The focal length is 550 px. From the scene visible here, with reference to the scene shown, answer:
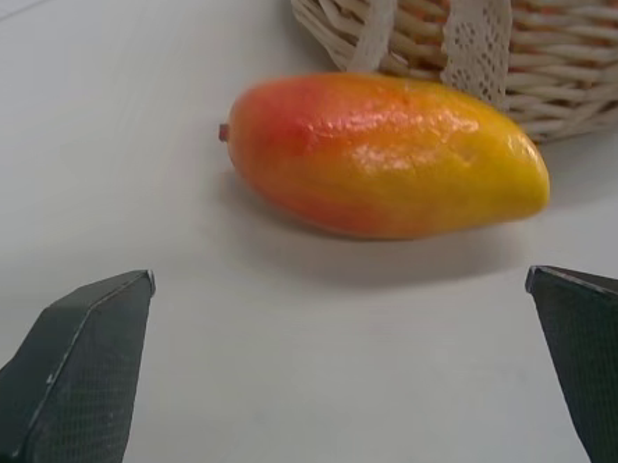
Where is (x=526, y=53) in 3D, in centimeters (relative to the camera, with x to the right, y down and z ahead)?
(8.2, -6.7, 21.3)

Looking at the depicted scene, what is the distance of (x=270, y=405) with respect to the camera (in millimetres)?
168

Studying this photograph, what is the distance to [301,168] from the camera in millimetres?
183

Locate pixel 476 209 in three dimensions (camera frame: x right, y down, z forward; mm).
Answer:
(55, -7, 186)

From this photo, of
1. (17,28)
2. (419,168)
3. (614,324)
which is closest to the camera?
(614,324)

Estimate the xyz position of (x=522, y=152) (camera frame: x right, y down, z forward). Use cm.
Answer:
(7.1, -2.6, 18.8)

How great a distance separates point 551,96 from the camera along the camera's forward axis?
0.745 feet

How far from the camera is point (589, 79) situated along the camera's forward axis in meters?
0.23

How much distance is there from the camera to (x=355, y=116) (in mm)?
185

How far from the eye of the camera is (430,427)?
172 millimetres

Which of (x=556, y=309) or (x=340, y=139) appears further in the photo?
(x=340, y=139)

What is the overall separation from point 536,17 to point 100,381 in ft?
0.64

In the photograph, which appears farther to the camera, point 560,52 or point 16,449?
point 560,52

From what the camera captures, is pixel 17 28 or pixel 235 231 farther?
pixel 17 28

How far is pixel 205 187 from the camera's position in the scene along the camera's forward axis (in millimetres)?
227

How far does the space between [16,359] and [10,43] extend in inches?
11.00

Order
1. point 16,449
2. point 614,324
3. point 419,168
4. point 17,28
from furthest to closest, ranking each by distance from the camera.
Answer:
point 17,28, point 419,168, point 614,324, point 16,449

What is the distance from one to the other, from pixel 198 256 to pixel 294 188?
0.154 ft

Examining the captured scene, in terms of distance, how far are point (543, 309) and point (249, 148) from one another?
11.7cm

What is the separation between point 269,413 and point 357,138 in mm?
92

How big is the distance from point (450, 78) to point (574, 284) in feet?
0.48

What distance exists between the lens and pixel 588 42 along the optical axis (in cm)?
21.4

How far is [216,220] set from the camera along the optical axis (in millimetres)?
216
